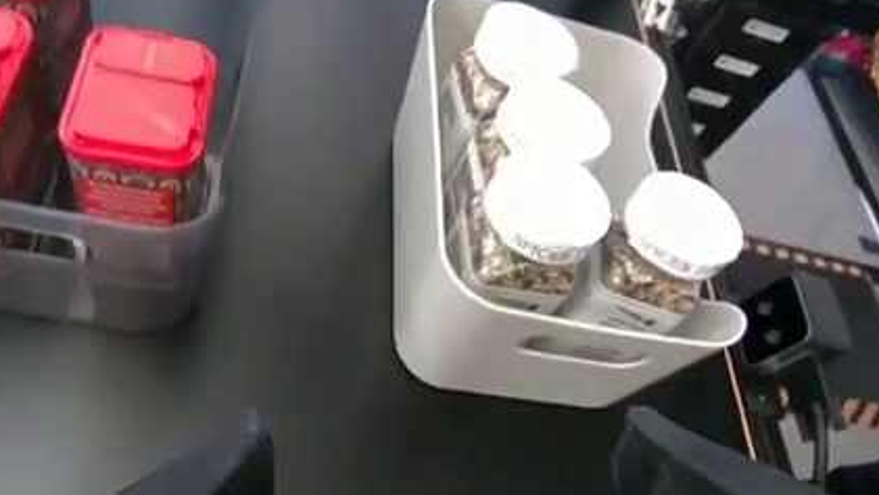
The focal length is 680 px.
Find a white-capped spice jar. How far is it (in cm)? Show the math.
Position in the image: (533, 228)
Edge pixels: (497, 302), (565, 160)
Size in the image = sqrt((565 - 497)^2 + (302 - 160)^2) = 157 px
Actual size ≈ 5.8 cm
Distance from the camera = focal length * actual size / size in the image = 680 * 5.8 / 157 = 25.1 cm
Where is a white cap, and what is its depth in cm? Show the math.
Position in the image: (681, 224)
Edge pixels: (629, 199), (737, 253)
Size in the image = sqrt((737 - 629)^2 + (253 - 199)^2) = 121 px
Actual size ≈ 4.6 cm
Distance from the camera = focal length * actual size / size in the image = 680 * 4.6 / 121 = 25.9 cm
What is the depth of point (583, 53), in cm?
38.1
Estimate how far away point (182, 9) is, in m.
0.37
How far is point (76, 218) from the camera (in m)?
0.22
